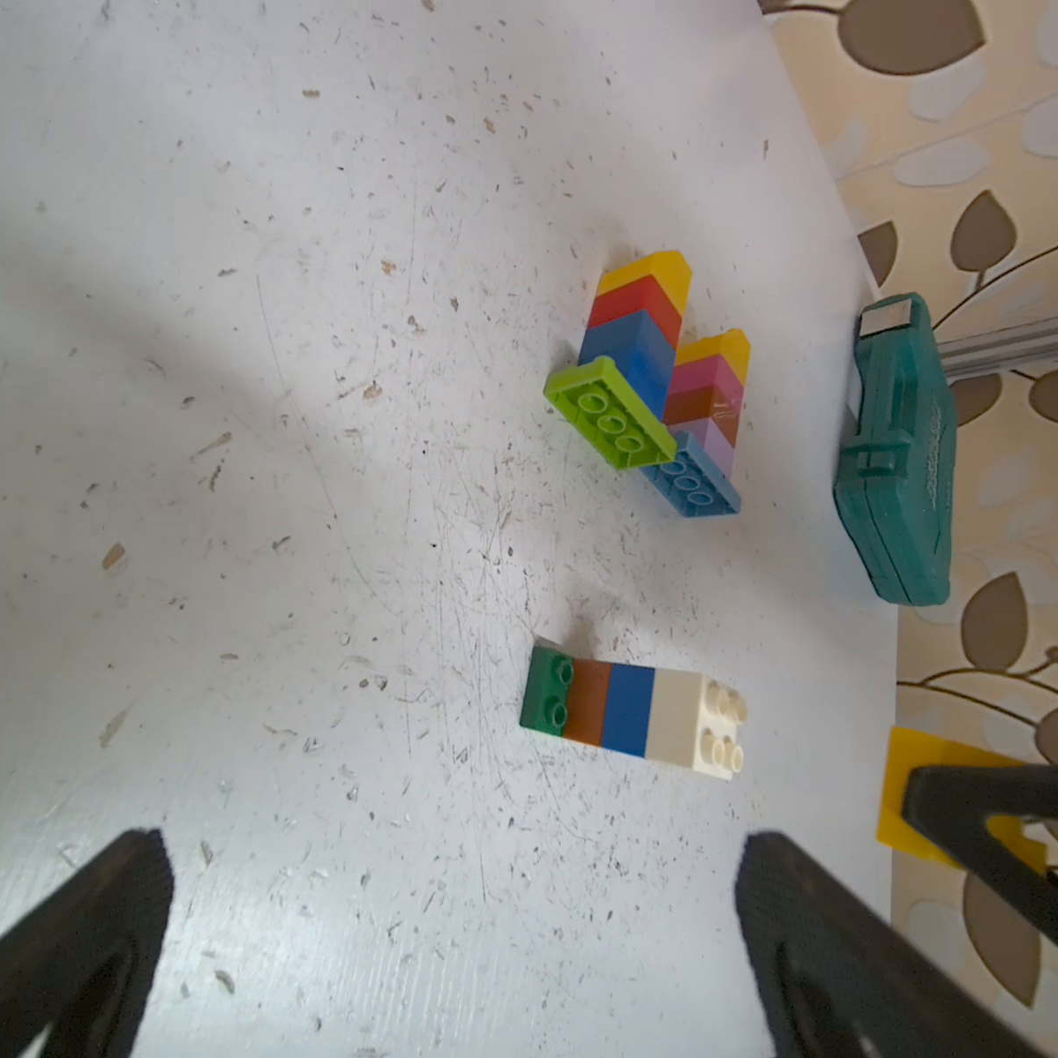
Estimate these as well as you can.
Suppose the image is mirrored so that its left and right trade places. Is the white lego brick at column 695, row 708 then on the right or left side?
left
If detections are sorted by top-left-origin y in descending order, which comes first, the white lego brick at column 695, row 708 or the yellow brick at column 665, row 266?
the white lego brick
